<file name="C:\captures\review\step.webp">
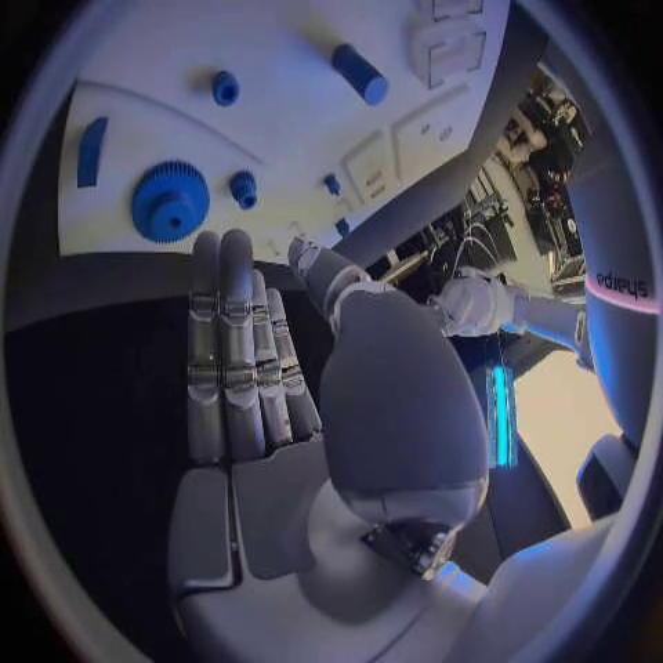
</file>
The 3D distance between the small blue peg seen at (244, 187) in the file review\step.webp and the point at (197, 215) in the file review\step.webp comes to 4.1 centimeters.
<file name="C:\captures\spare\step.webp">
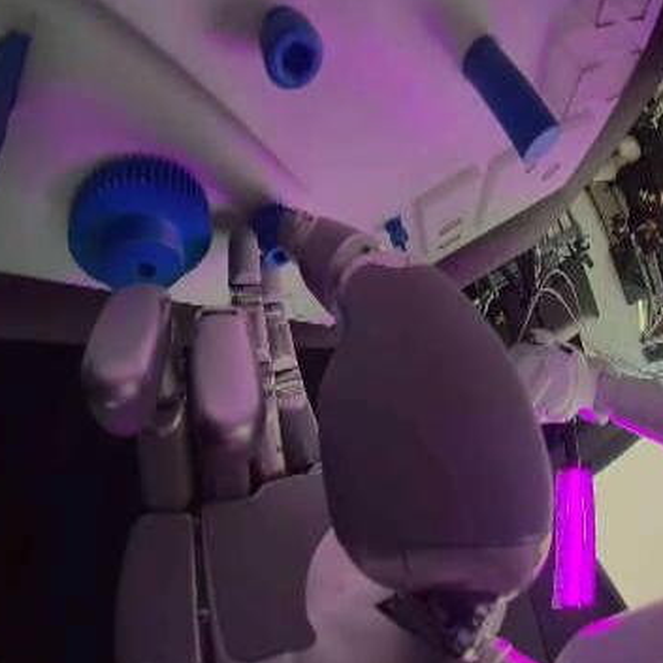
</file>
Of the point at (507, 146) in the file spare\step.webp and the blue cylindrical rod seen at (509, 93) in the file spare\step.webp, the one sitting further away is the point at (507, 146) in the file spare\step.webp.
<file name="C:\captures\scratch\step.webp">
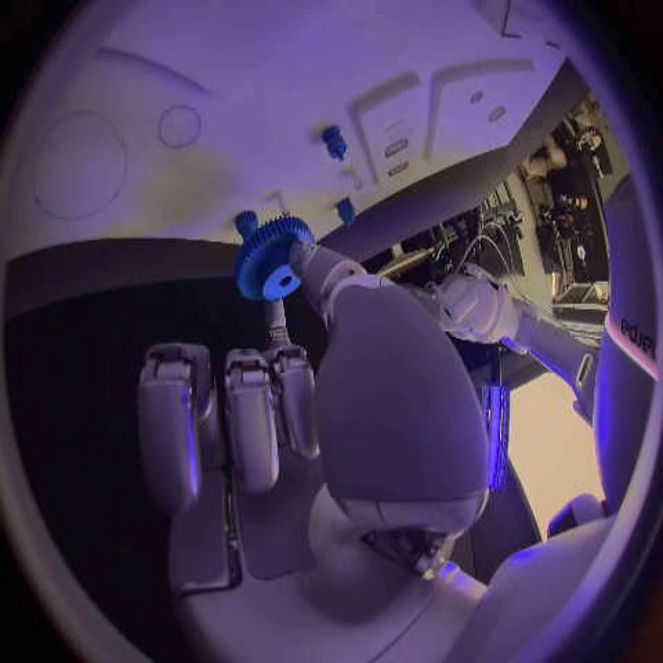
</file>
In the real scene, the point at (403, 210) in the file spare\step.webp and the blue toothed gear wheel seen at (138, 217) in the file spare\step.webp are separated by 16.4 centimeters, point to point.
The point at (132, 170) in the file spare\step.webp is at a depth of 6.2 centimeters.
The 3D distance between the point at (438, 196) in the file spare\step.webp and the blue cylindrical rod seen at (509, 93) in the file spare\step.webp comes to 11.0 centimeters.
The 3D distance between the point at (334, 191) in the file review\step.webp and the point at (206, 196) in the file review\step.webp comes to 13.5 centimeters.
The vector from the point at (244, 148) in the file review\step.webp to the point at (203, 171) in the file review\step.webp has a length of 3.4 centimeters.
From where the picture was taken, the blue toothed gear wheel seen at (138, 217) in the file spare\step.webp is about 7.1 centimeters away.
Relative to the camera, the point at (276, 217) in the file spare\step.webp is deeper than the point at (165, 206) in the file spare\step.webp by 3.7 centimeters.
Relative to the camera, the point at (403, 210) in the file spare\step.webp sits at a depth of 17.3 centimeters.
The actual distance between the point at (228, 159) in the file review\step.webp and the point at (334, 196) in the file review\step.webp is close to 15.1 centimeters.
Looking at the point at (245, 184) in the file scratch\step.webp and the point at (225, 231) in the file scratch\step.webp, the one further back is the point at (225, 231) in the file scratch\step.webp.
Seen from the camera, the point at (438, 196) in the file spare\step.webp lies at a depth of 16.1 centimeters.
